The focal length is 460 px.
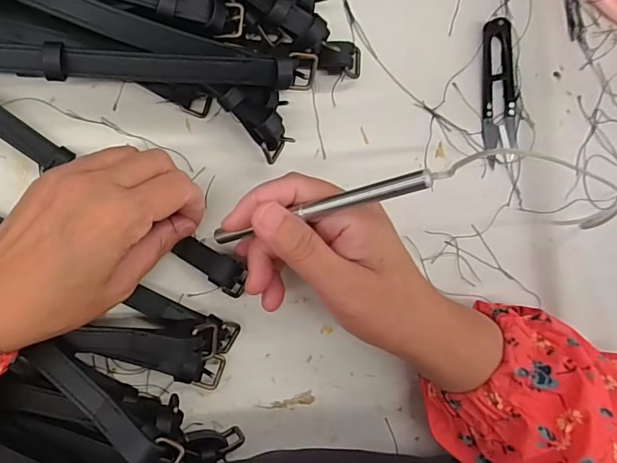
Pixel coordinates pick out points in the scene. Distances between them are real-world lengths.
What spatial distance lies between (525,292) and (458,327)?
114 millimetres

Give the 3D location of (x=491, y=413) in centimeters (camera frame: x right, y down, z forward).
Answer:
(9.8, 10.0, 28.0)

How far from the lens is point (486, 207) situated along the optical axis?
35.0cm

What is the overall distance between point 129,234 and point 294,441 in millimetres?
181

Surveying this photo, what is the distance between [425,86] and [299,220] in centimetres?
16.3

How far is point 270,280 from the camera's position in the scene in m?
0.261

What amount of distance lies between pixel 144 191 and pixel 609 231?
325 mm

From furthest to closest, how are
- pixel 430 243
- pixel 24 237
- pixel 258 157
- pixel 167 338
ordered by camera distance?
1. pixel 430 243
2. pixel 258 157
3. pixel 167 338
4. pixel 24 237

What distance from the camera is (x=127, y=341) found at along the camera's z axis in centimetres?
25.3

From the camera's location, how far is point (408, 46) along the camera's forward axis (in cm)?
33.1

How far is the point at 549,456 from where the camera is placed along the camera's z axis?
280 millimetres

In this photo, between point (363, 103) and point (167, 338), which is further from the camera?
point (363, 103)

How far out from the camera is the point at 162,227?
0.255 meters

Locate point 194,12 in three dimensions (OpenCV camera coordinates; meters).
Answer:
(-0.066, -0.125, 0.249)

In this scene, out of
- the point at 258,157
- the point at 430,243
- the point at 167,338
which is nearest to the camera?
the point at 167,338

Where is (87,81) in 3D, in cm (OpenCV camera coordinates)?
(-14.0, -9.5, 26.6)

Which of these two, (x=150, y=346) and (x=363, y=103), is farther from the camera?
(x=363, y=103)

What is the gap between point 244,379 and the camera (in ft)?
0.981

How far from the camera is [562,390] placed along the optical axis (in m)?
0.277

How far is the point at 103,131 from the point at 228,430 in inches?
8.10

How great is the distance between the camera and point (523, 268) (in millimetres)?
357

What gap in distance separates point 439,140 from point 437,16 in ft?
0.290

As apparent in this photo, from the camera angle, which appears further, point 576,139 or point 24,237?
point 576,139
